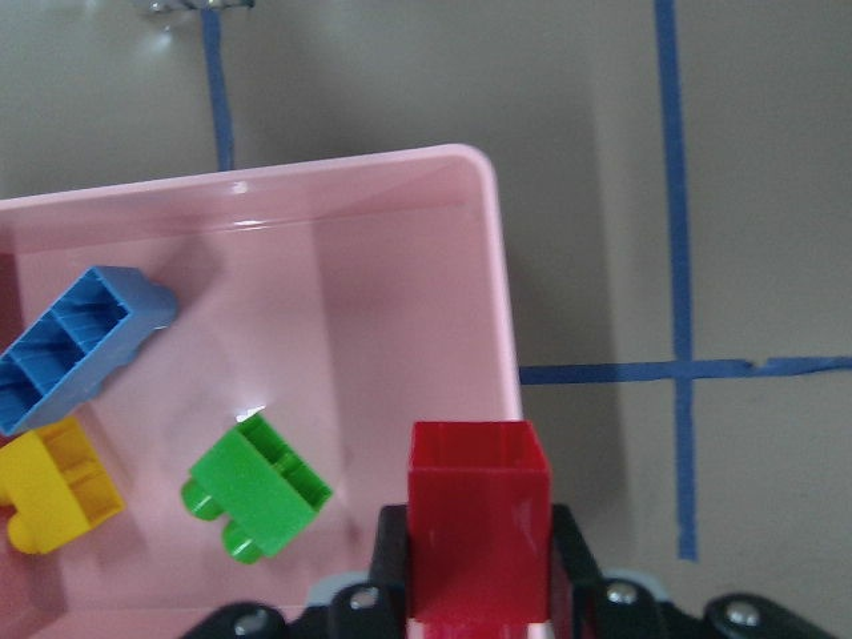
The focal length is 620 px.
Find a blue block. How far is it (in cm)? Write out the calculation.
Position in the image: (93, 329)
Edge pixels: (41, 317), (103, 379)
Size in the image = sqrt((103 - 41)^2 + (379 - 317)^2) = 88 px
Real size ≈ 4.7 cm
Distance from the camera = focal length * real size / size in the image = 620 * 4.7 / 88 = 33.1 cm
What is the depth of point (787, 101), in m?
0.31
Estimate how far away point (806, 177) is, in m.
0.31
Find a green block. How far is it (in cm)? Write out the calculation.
Position in the image: (249, 478)
Edge pixels: (210, 449), (294, 536)
Size in the image = sqrt((294 - 210)^2 + (536 - 449)^2) = 121 px
Real size ≈ 6.2 cm
Distance from the camera = focal length * real size / size in the image = 620 * 6.2 / 121 = 31.8 cm
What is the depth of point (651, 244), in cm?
32.0
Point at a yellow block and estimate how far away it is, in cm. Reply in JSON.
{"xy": [60, 491], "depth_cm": 33.2}
